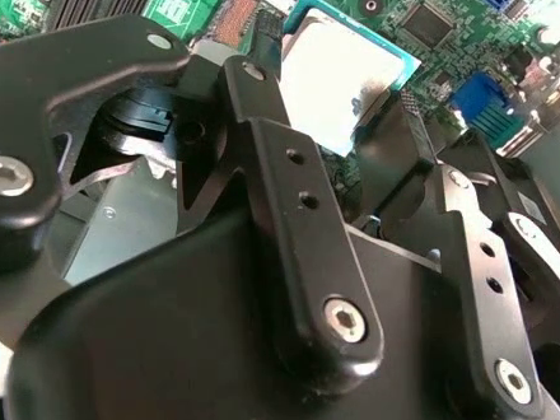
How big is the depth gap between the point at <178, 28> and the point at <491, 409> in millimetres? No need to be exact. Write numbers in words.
One hundred seventy-six millimetres.

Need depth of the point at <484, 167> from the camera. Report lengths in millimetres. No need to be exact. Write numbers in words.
Two hundred four millimetres.

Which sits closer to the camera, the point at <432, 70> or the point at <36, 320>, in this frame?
The point at <36, 320>.

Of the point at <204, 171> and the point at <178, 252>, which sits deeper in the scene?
The point at <204, 171>.

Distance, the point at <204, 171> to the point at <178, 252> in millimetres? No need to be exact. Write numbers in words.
Forty-two millimetres.

